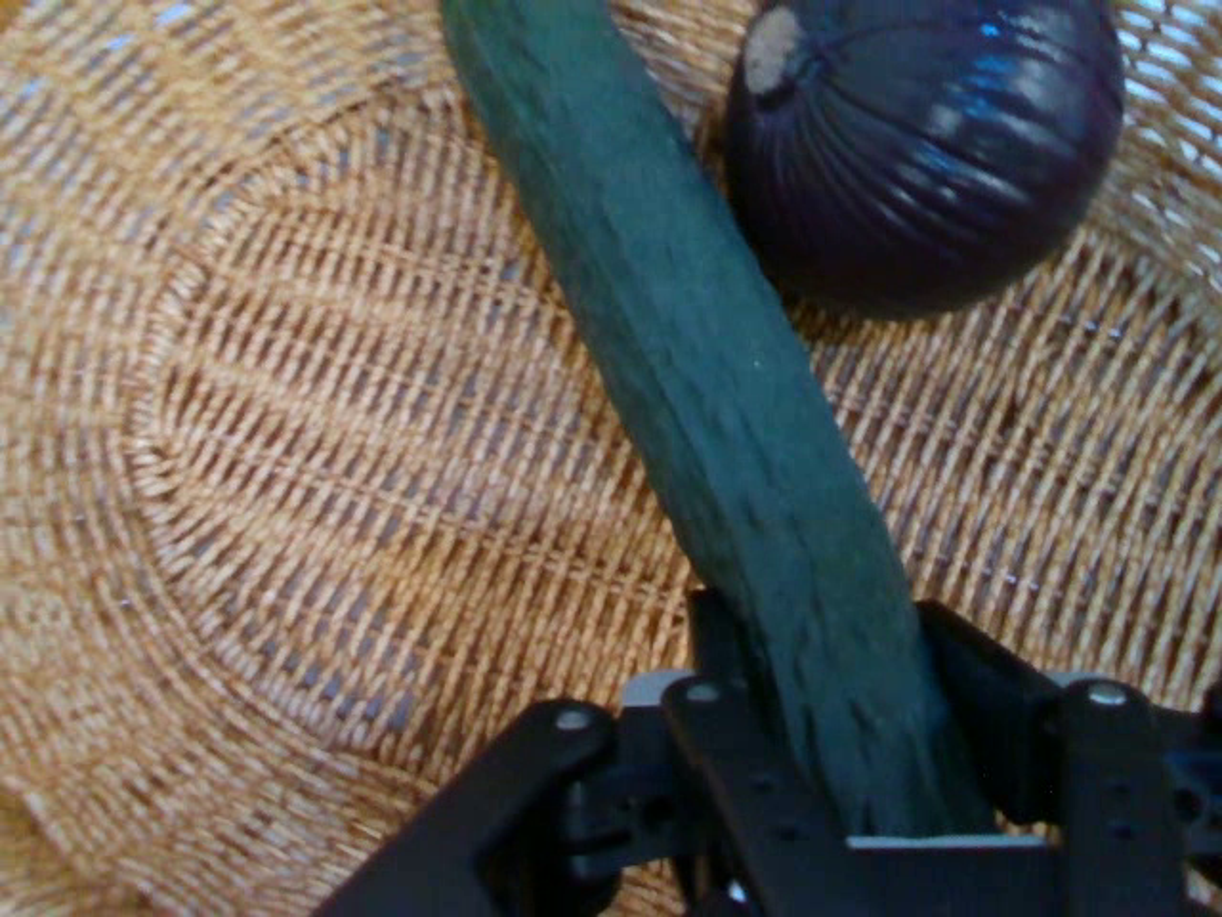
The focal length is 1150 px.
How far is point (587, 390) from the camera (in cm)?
26.8
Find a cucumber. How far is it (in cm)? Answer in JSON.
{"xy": [707, 384], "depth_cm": 18.2}
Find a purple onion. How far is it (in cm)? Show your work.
Position in the image: (936, 142)
Endpoints: (726, 159), (1108, 159)
Apparent span = 1108 - 726 = 382 px
Actual span ~ 7.2 cm
Depth = focal length * actual span / apparent span = 1150 * 7.2 / 382 = 21.7 cm
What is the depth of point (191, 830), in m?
0.224
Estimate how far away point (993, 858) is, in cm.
10.7
